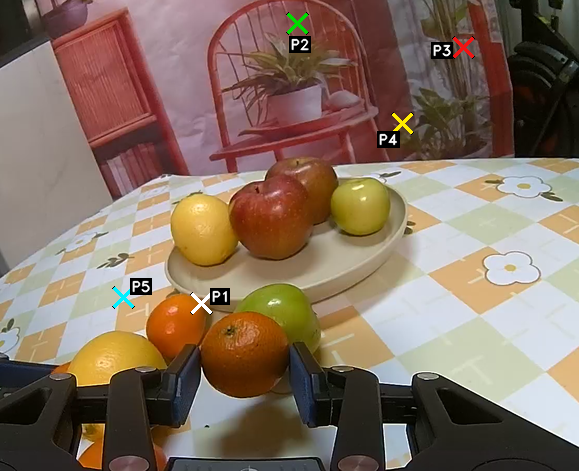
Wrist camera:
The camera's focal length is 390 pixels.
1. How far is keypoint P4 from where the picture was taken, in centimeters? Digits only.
103.2
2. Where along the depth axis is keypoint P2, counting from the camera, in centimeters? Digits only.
86.9
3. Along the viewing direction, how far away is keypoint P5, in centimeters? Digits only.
32.1
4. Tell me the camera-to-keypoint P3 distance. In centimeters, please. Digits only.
97.5
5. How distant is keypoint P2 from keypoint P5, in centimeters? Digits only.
81.8
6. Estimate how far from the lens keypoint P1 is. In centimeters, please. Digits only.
24.1
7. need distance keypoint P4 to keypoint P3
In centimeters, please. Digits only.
32.2
